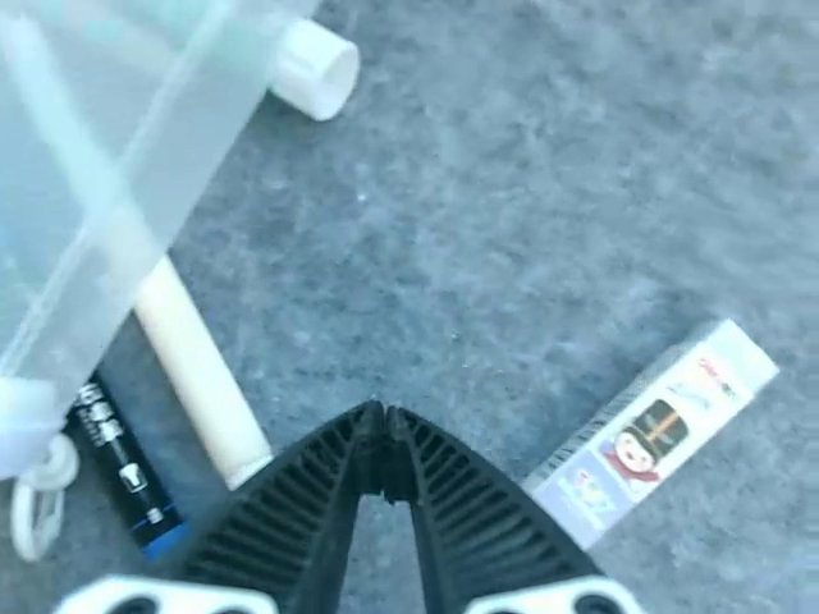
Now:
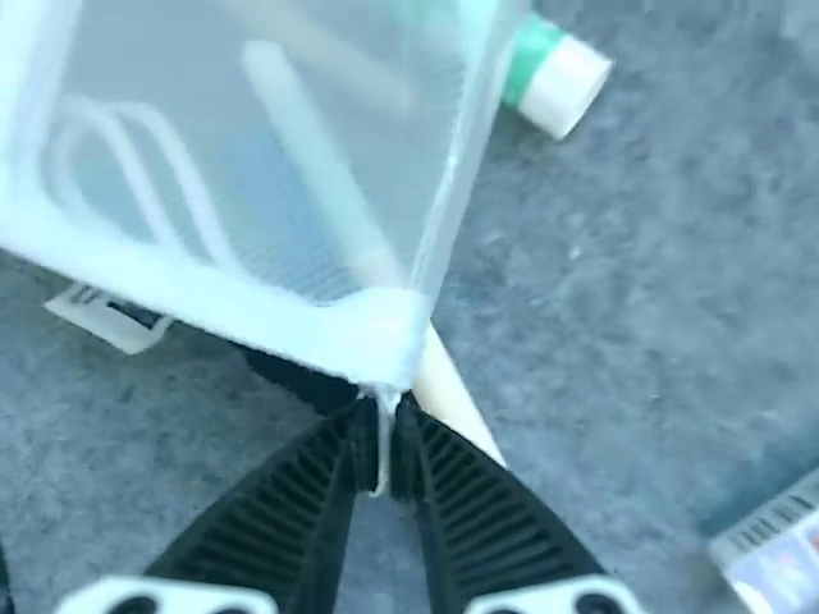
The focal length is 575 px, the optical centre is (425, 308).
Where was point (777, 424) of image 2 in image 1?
[571, 352]
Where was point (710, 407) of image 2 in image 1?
[507, 342]
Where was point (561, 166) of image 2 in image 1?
[345, 121]
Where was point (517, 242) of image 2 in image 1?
[305, 191]
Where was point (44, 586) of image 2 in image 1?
out of view
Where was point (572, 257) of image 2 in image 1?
[360, 201]
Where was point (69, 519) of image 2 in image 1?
out of view
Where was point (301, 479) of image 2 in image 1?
on the gripper
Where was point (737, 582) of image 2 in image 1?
hidden
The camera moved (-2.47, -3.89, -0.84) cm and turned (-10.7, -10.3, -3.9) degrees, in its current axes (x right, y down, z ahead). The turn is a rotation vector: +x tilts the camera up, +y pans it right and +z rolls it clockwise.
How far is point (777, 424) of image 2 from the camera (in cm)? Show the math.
Same point in image 1: (571, 352)
Lens distortion: small
With the camera's turn undone = (571, 352) rotated by (10.7, 10.3, 3.9) degrees = (688, 258)
Shift in y = 258 - 424 = -166 px
Pixels from centre = 258 - 308 = -50 px
Depth = (focal length * move down - pixels from centre * move ahead) / shift = (575 * (-3.89) - (-50) * (-0.84)) / (-166) = (-2236.75 - 42) / (-166) = -2278.75 / (-166) = 13.7 cm
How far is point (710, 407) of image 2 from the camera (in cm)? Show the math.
Same point in image 1: (507, 342)
Lens distortion: small
With the camera's turn undone = (507, 342) rotated by (10.7, 10.3, 3.9) degrees = (619, 243)
Shift in y = 243 - 407 = -164 px
Pixels from centre = 243 - 308 = -65 px
Depth = (focal length * move down - pixels from centre * move ahead) / shift = (575 * (-3.89) - (-65) * (-0.84)) / (-164) = (-2236.75 - 54.6) / (-164) = -2291.35 / (-164) = 14.0 cm
